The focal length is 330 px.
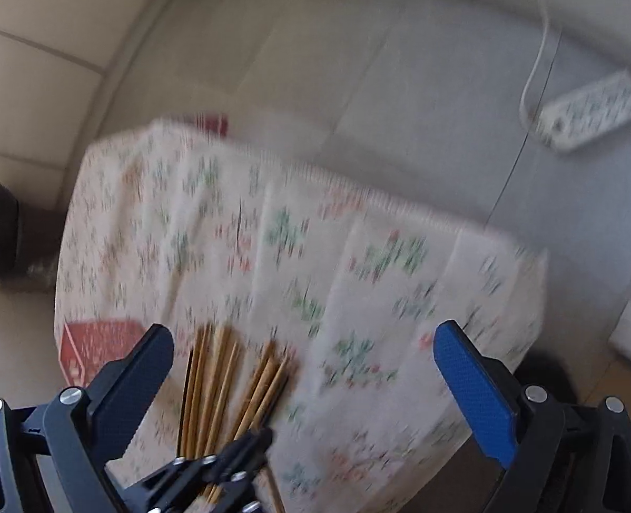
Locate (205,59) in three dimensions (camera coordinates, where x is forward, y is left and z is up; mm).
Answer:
(715, 293, 524)

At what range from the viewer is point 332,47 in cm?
53.8

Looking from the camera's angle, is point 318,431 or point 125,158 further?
point 125,158

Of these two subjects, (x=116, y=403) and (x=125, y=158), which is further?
(x=125, y=158)

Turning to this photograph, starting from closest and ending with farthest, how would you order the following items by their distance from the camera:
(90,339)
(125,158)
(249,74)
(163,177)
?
(90,339) → (163,177) → (125,158) → (249,74)

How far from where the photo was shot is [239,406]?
273 mm

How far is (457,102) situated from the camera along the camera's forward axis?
1.419 ft

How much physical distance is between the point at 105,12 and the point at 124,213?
985 mm

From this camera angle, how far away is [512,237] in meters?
0.398

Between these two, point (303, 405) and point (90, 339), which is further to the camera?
point (90, 339)

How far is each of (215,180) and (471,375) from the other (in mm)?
271

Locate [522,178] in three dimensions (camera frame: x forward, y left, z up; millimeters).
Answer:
(389, -300, 107)

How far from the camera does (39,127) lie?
0.769m

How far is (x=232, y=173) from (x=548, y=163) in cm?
42.8

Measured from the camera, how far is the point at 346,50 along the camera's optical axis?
1.714 ft

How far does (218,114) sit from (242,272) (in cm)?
54.6

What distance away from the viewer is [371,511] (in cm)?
20.8

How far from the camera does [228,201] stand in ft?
0.933

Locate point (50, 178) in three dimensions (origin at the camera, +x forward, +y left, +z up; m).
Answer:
(0.912, 1.016, 0.282)

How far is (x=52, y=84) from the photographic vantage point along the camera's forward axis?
721mm

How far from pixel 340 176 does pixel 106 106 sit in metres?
1.040

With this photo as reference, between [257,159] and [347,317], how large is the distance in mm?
159

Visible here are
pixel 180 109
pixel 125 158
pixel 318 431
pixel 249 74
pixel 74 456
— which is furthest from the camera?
pixel 180 109
